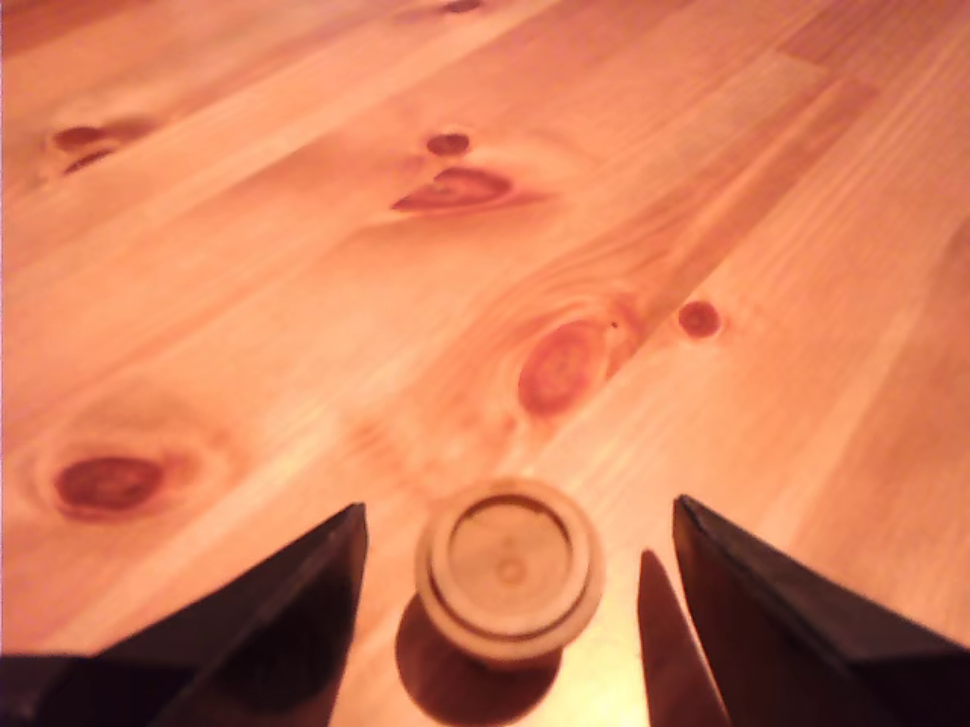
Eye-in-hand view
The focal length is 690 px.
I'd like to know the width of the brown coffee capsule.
2.9 cm.
